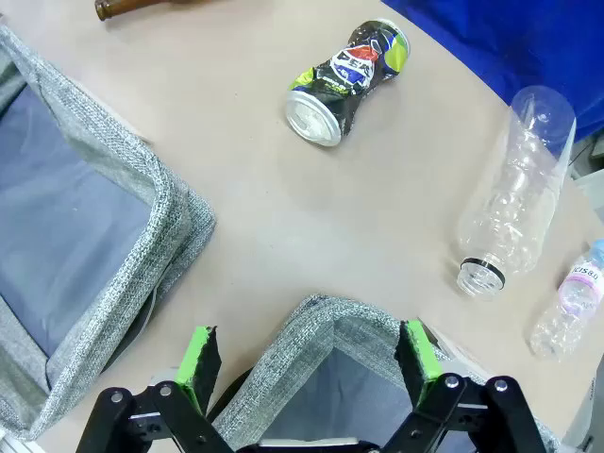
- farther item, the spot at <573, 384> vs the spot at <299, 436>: The spot at <573, 384>
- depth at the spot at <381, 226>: 28.3 cm
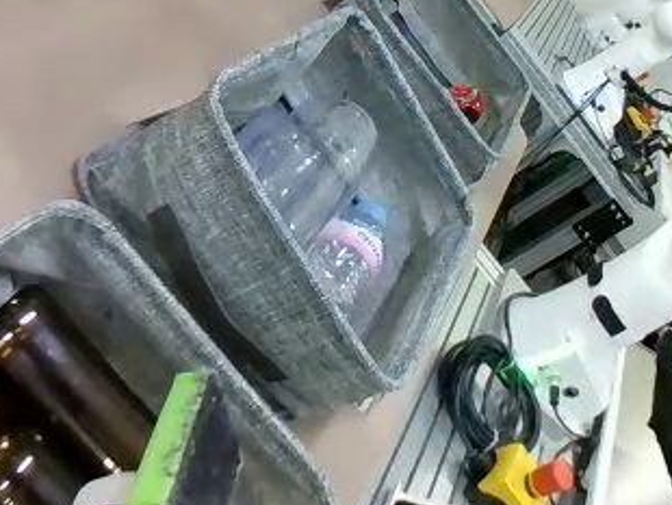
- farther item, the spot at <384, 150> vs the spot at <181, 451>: The spot at <384, 150>
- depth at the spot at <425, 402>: 89.4 cm
